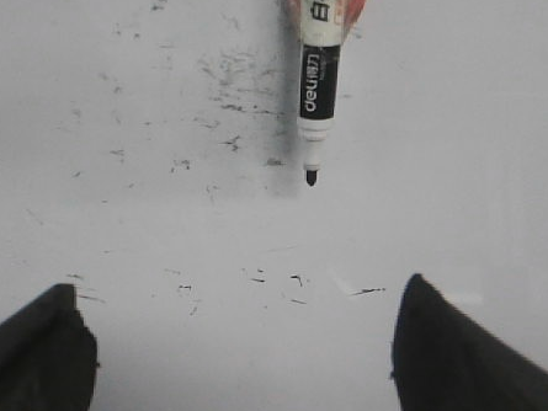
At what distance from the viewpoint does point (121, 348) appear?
30.9 centimetres

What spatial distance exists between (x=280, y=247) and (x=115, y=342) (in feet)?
0.327

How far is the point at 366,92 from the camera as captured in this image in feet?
0.831

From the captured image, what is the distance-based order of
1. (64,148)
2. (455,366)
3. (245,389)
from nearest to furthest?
(455,366)
(64,148)
(245,389)

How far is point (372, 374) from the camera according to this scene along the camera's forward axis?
0.321 meters

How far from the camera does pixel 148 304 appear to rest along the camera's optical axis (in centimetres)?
29.7

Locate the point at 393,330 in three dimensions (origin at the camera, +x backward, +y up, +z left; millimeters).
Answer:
(-309, -62, -60)

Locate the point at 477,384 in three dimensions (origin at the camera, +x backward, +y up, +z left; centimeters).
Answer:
(-8.6, -2.5, -2.8)

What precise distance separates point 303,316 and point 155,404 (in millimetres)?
96

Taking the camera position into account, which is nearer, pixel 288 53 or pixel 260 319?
pixel 288 53

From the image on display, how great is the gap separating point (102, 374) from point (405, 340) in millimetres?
240

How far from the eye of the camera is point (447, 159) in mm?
268

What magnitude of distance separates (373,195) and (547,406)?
20.1 cm

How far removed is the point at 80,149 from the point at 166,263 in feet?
0.221

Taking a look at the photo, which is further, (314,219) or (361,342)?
(361,342)

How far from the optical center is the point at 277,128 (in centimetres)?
25.9

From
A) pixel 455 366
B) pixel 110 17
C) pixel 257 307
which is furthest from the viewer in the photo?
pixel 257 307

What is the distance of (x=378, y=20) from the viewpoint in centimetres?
24.0

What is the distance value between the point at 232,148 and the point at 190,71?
0.037 meters

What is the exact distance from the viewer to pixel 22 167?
0.864ft

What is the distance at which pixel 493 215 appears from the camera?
0.281 m

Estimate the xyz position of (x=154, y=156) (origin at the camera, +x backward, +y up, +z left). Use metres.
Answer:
(-0.263, 0.021, 0.052)

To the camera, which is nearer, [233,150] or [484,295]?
[233,150]
